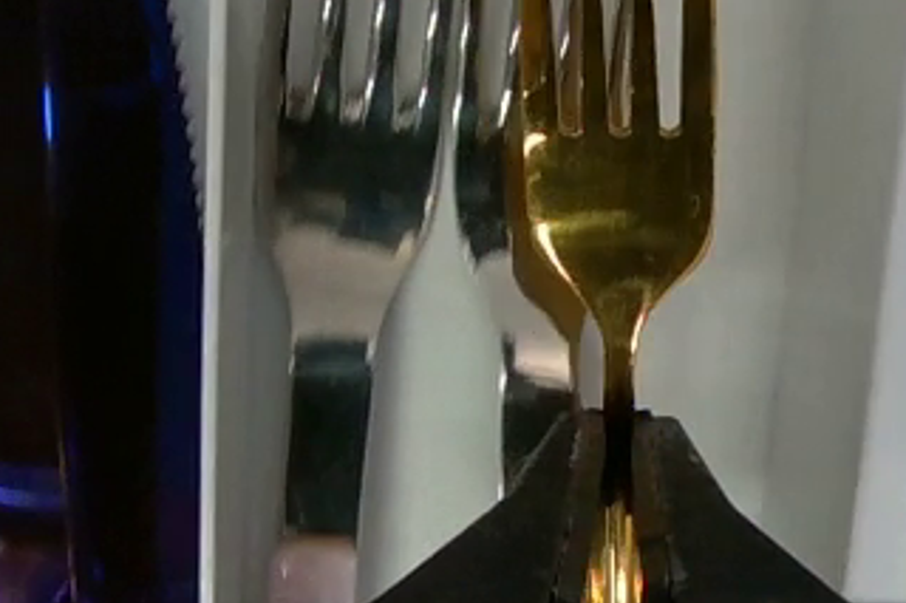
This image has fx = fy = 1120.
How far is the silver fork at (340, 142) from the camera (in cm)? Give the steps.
Actual size ≈ 2.1 cm
Edge pixels: (274, 138), (438, 149)
Apparent size = √((438 - 274)² + (149 - 138)²) = 164 px
Depth = focal length · actual size / apparent size = 1120 · 2.1 / 164 = 14.3 cm
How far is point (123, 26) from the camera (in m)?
0.14
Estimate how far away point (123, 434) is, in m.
0.15
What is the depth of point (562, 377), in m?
0.16
